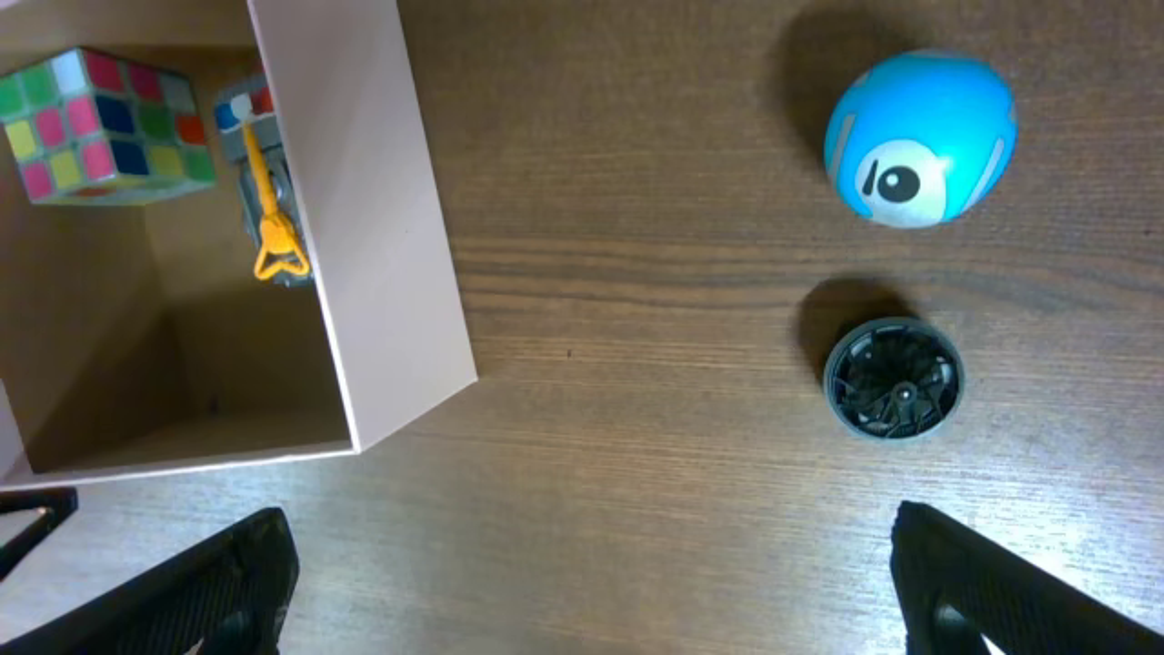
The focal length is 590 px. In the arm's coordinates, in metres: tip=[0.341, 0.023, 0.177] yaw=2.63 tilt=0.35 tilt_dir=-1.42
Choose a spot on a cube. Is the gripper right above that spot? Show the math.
Cube: pixel (99, 111)
Where the gripper would land: (668, 340)
Error right in the image: about -0.248 m
Error up in the image: about 0.101 m
Image right, in the arm's axes = (cos(yaw), sin(yaw)) = (cos(2.63), sin(2.63)) = (-0.872, 0.490)
Image up, in the arm's axes = (-sin(yaw), cos(yaw)) = (-0.490, -0.872)
Move = error right * image right + error up * image up = -0.248 * (-0.872, 0.490) + 0.101 * (-0.490, -0.872) = (0.167, -0.210) m
New position = tip + move = (0.341, 0.023) + (0.167, -0.210) = (0.508, -0.187) m
Distance to move = sqrt(0.167^2 + (-0.210)^2) = 0.268 m
Lined up (within 0.02 m)? 0.268 >= 0.02, so no
